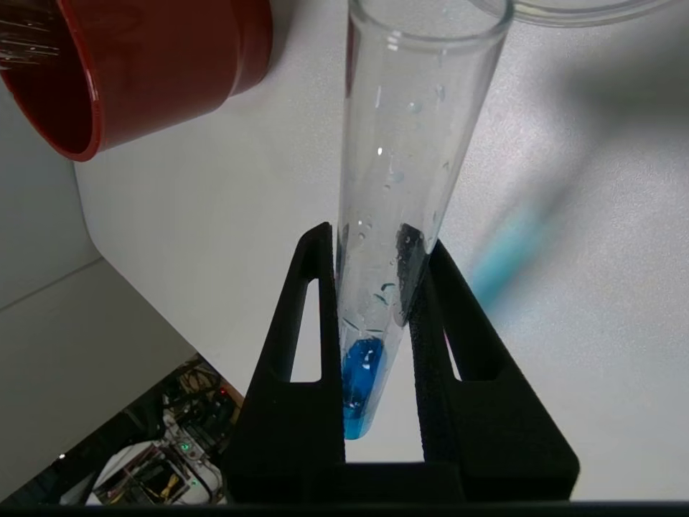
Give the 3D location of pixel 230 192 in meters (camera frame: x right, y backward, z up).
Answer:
(-0.071, -0.285, 0.041)

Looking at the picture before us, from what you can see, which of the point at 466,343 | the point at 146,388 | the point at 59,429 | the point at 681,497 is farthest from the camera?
the point at 146,388

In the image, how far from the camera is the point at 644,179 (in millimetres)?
144

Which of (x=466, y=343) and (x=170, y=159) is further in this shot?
(x=170, y=159)

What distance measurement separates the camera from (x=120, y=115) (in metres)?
0.16

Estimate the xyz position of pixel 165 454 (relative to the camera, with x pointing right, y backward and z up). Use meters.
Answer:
(-0.982, -2.501, -1.070)

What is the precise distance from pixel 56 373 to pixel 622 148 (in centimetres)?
66.5

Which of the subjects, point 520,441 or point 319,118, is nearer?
point 520,441

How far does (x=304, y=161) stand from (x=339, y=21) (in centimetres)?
6.9

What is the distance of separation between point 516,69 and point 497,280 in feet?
0.27

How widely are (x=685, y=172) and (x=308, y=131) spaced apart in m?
0.15

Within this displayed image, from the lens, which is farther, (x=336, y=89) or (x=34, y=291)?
(x=34, y=291)

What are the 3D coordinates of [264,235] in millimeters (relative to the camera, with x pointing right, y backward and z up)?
(-50, -285, 14)

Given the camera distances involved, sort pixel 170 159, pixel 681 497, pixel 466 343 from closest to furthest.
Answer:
pixel 466 343
pixel 681 497
pixel 170 159

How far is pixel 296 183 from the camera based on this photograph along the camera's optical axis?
24.4 cm

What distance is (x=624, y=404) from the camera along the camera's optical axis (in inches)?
7.31

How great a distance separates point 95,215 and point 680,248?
0.47m

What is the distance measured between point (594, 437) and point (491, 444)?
16.5 cm

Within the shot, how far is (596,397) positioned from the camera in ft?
0.63

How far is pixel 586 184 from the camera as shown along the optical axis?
0.510ft

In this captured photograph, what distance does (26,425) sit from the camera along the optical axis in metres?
0.60

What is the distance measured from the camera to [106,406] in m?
0.75

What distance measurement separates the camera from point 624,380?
0.18m
